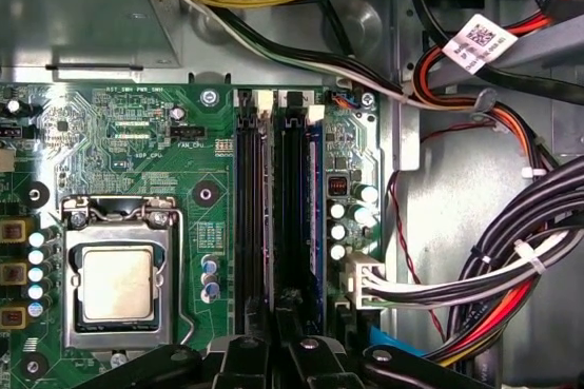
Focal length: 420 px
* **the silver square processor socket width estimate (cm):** 3.1
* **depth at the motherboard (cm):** 18.1
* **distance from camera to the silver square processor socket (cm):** 18.0
